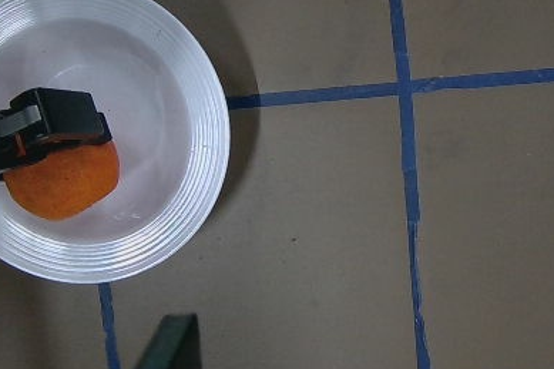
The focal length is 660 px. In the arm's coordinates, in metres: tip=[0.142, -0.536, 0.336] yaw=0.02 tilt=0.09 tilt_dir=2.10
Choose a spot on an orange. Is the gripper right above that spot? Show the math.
Orange: pixel (54, 187)
Going straight down, the gripper lands at: (385, 149)
Offset right in the image ≈ -0.207 m
Offset up in the image ≈ -0.008 m
Image right, in the arm's axes = (cos(yaw), sin(yaw)) = (cos(0.02), sin(0.02)) = (1.000, 0.020)
Image up, in the arm's axes = (-sin(yaw), cos(yaw)) = (-0.020, 1.000)
Move = offset right × image right + offset up × image up = -0.207 × (1.000, 0.020) + (-0.008) × (-0.020, 1.000) = (-0.207, -0.012) m
Goal = tip + move = (0.142, -0.536) + (-0.207, -0.012) = (-0.065, -0.548) m
Distance to move = √((-0.207)² + (-0.012)²) = 0.207 m
Lined up (within 0.02 m)? 0.207 ≥ 0.02, so no
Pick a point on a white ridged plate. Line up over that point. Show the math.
White ridged plate: pixel (67, 33)
Going straight down, the gripper lands at: (385, 149)
Offset right in the image ≈ -0.227 m
Offset up in the image ≈ 0.092 m
Image right, in the arm's axes = (cos(yaw), sin(yaw)) = (cos(0.02), sin(0.02)) = (1.000, 0.020)
Image up, in the arm's axes = (-sin(yaw), cos(yaw)) = (-0.020, 1.000)
Move = offset right × image right + offset up × image up = -0.227 × (1.000, 0.020) + 0.092 × (-0.020, 1.000) = (-0.229, 0.087) m
Goal = tip + move = (0.142, -0.536) + (-0.229, 0.087) = (-0.087, -0.449) m
Distance to move = √((-0.229)² + 0.087²) = 0.245 m
Lined up before the move (within 0.02 m)? 0.245 ≥ 0.02, so no
